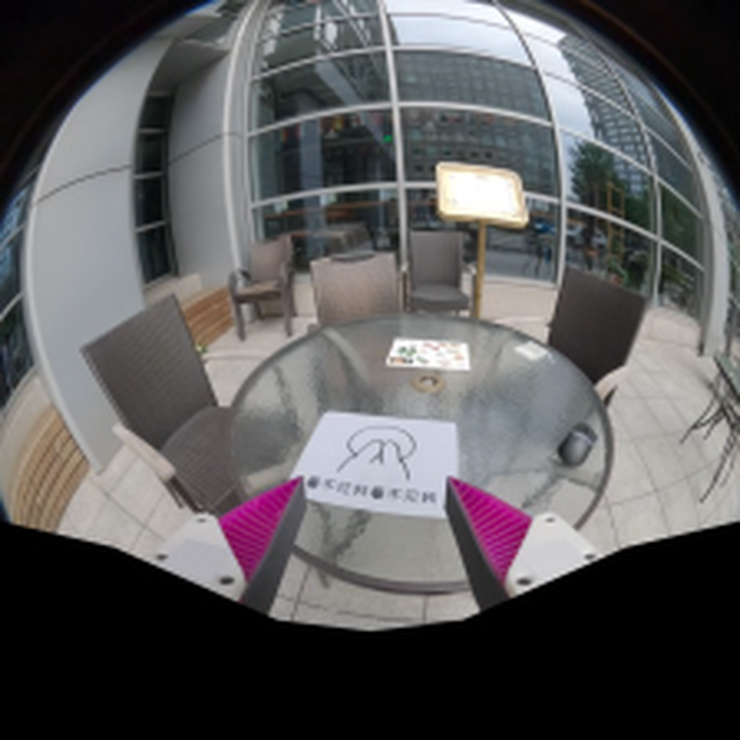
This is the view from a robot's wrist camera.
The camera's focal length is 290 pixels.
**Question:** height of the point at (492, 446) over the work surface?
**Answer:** Its height is 0 mm.

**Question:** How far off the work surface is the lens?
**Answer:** It's 382 mm up.

